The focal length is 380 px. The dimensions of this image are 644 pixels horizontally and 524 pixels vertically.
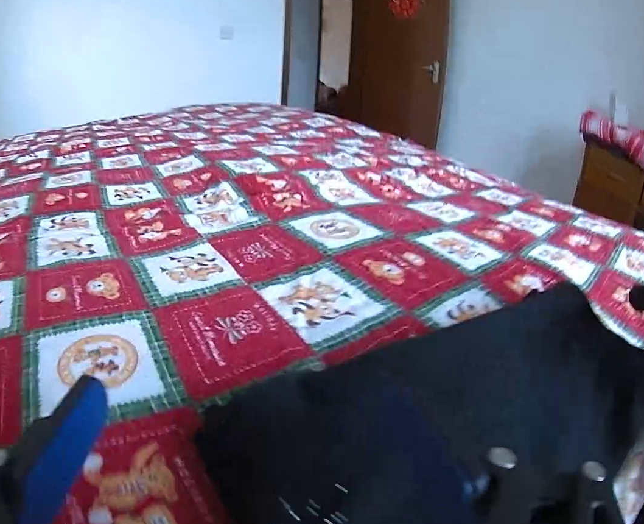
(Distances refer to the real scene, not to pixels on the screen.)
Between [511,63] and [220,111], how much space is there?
1859 mm

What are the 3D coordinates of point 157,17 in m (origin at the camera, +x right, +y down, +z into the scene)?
(-0.898, -1.504, 1.737)

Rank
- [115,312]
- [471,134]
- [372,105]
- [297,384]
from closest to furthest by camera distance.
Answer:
[297,384], [115,312], [471,134], [372,105]

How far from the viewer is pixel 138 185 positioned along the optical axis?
50.2 centimetres

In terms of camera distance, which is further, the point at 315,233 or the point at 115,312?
the point at 315,233

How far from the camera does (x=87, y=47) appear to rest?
5.126ft

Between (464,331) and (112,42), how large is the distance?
7.615ft

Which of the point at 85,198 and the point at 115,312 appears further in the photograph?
the point at 85,198

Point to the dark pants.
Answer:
(428, 421)

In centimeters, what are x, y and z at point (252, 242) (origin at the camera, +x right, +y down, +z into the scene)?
(-7.0, -2.0, 37.0)

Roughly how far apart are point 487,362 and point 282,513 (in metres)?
0.14

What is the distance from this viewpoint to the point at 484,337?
0.672 feet

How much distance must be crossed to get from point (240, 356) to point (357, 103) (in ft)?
10.37

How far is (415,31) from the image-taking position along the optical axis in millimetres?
2312

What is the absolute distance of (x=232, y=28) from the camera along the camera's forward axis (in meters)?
2.06

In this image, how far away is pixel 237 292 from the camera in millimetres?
286

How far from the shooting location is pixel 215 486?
0.14 metres

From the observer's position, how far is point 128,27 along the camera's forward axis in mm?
1660
